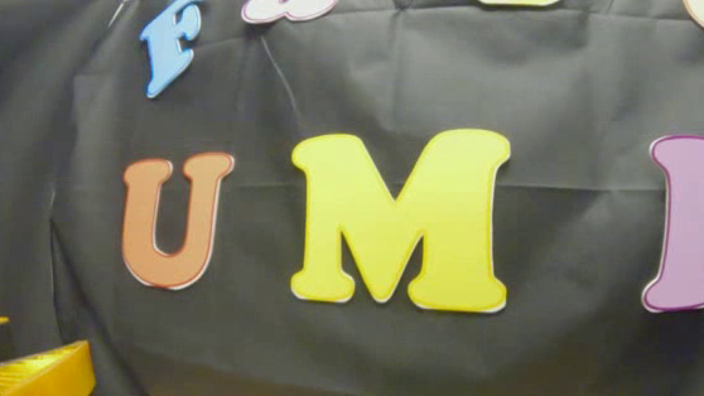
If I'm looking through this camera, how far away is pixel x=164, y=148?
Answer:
79.6 cm.
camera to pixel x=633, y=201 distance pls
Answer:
I'd estimate 49.4 cm.
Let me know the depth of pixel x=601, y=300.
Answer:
Roughly 48.7 cm.
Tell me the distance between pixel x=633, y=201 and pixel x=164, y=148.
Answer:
Roughly 87.6 cm.
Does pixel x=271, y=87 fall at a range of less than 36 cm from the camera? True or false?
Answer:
False
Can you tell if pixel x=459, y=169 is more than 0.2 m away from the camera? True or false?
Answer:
True
